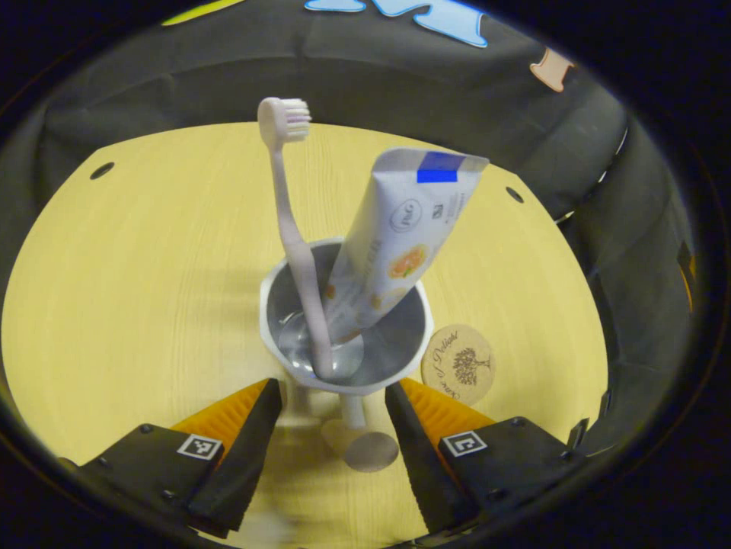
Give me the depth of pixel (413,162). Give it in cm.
Roughly 5.7 centimetres from the viewpoint.

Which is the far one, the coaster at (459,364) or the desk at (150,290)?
That would be the coaster.

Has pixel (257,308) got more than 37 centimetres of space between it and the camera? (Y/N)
N.

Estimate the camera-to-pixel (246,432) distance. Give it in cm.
The depth is 7.1 centimetres.

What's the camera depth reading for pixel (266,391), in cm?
Approximately 11.7 centimetres.

